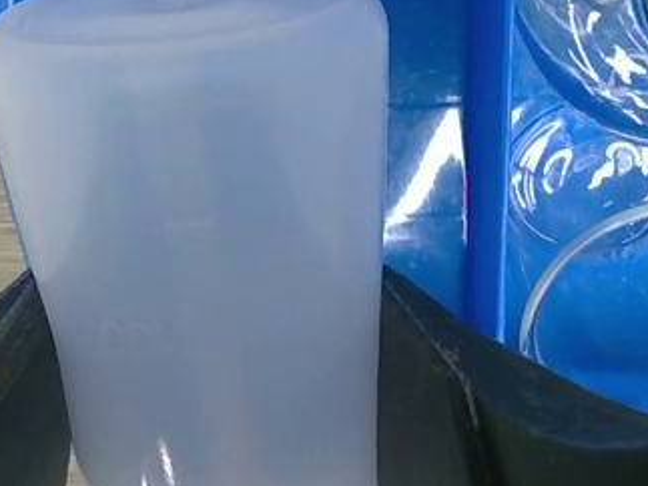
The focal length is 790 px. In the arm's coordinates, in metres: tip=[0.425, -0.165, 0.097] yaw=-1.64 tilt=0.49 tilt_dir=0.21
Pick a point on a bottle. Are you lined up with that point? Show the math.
Bottle: at (193, 274)
Going straight down, the gripper lands at: (220, 275)
Error right in the image ≈ 0.002 m
Error up in the image ≈ 0.024 m
Image right, in the arm's axes = (cos(yaw), sin(yaw)) = (cos(-1.64), sin(-1.64)) = (-0.069, -0.998)
Image up, in the arm's axes = (-sin(yaw), cos(yaw)) = (0.998, -0.069)
Move = error right · image right + error up · image up = 0.002 · (-0.069, -0.998) + 0.024 · (0.998, -0.069) = (0.024, -0.004) m
Target = tip + move = (0.425, -0.165) + (0.024, -0.004) = (0.449, -0.169) m
Length of the move = √(0.024² + (-0.004)²) = 0.024 m
Lined up (within 0.02 m)? 0.024 ≥ 0.02, so no
